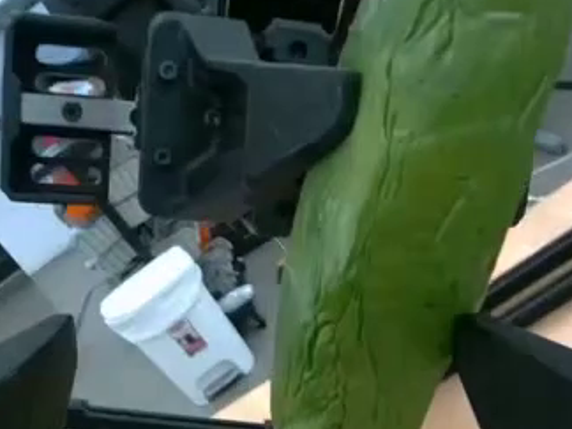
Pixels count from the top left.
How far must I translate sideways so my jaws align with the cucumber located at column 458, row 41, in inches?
1.2 inches to the right.
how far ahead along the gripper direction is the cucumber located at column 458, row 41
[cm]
0.6 centimeters.
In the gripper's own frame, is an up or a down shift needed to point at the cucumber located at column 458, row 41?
Up.
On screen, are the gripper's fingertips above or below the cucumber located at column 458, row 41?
Below.
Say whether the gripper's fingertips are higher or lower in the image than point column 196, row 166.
Lower.
